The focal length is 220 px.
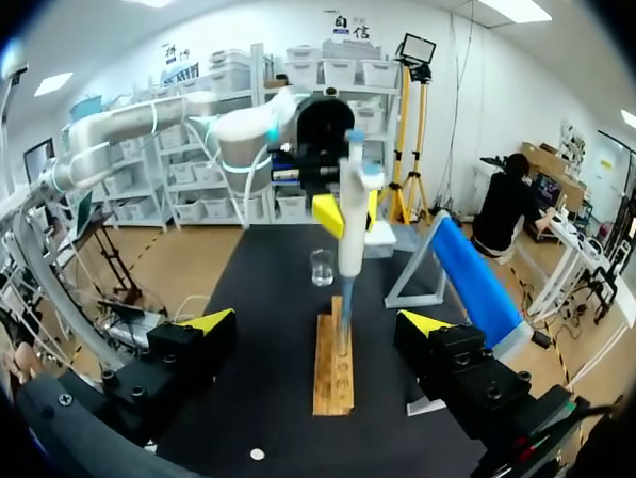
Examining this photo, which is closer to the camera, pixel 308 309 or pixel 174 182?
pixel 308 309

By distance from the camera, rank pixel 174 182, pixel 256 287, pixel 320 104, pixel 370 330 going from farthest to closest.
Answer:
pixel 174 182 → pixel 256 287 → pixel 370 330 → pixel 320 104

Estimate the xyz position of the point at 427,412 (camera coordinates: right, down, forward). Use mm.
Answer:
(211, 335, 298)

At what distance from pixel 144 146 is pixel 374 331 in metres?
2.618

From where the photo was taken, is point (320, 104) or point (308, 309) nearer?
point (320, 104)

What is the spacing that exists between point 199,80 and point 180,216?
147.5 cm

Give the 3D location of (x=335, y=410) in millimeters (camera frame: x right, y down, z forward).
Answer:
(31, 310, 320)

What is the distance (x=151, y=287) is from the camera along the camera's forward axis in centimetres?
156.5

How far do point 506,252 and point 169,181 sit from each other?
3.689m

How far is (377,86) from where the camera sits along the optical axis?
146.8cm

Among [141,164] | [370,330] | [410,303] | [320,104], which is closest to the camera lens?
[320,104]

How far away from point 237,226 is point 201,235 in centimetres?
41.3

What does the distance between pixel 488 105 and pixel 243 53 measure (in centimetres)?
274.1

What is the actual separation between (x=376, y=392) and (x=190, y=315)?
1.470m

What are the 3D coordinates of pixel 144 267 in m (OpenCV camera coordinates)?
(-1.757, 0.296, 1.769)

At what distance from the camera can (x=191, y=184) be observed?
2027mm

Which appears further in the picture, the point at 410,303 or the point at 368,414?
the point at 410,303

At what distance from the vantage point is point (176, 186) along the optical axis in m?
2.038

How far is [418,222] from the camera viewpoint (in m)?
2.378

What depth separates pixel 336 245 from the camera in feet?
2.527

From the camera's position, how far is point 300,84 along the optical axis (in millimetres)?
1553

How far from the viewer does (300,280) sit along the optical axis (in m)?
0.635

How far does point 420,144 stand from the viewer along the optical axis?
178.7 centimetres
